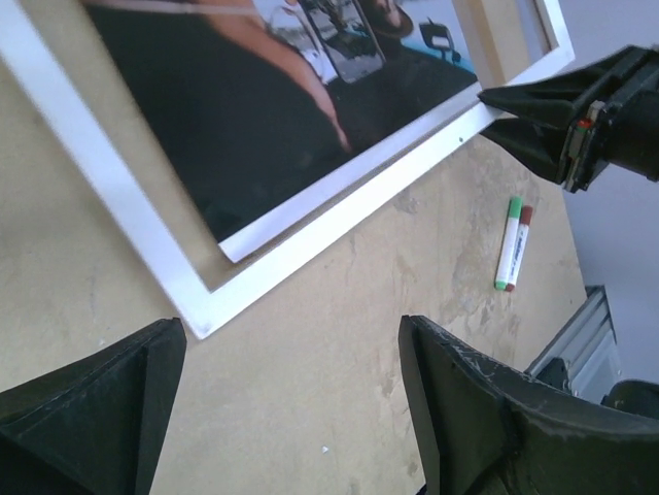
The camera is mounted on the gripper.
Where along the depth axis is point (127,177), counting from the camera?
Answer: Looks like 10.0 inches.
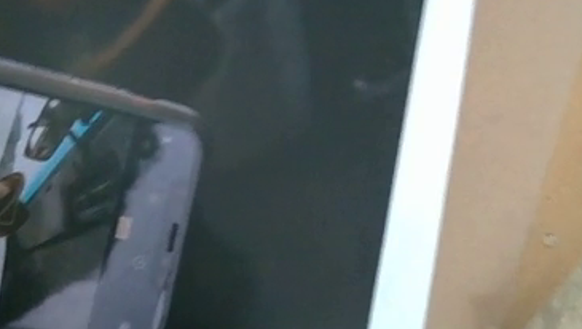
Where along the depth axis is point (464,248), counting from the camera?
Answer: Looks like 8.4 inches.
